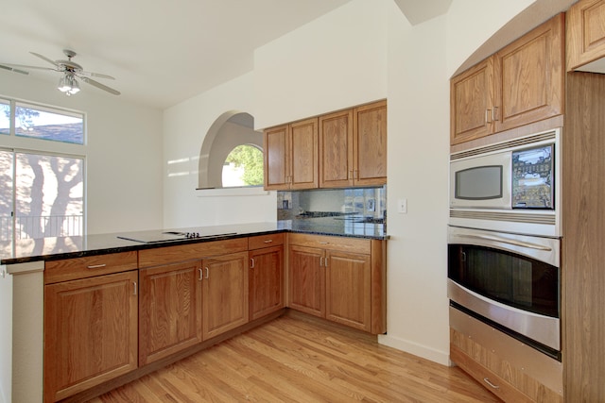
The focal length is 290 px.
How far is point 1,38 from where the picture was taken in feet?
10.7

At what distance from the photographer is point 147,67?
402 centimetres

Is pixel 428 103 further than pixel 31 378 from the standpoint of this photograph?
Yes

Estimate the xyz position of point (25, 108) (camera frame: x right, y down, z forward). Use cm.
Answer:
(-408, -138, 430)

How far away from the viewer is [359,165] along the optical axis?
2.66m

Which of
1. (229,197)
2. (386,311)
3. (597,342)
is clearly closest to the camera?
(597,342)

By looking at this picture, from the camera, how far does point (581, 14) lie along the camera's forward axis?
129 centimetres

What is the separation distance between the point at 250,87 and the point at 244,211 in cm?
178

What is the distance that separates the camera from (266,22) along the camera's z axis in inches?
119

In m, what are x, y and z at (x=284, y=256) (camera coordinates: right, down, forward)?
(-0.19, 0.56, 2.99)

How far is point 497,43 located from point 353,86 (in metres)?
1.23

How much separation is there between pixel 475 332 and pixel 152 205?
5565 mm

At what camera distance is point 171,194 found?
5602 millimetres

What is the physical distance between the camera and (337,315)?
2586 mm

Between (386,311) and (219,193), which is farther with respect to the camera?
(219,193)

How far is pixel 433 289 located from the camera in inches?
86.0

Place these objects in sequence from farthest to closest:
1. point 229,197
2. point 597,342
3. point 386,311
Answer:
1. point 229,197
2. point 386,311
3. point 597,342

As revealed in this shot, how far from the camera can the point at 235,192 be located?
428 centimetres

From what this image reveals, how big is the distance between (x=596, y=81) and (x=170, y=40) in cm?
373

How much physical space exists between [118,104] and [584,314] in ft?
21.0

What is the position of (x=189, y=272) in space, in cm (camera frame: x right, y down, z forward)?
(-85, 53, 220)

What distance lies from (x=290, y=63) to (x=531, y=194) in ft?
8.61

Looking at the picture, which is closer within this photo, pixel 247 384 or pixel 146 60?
pixel 247 384
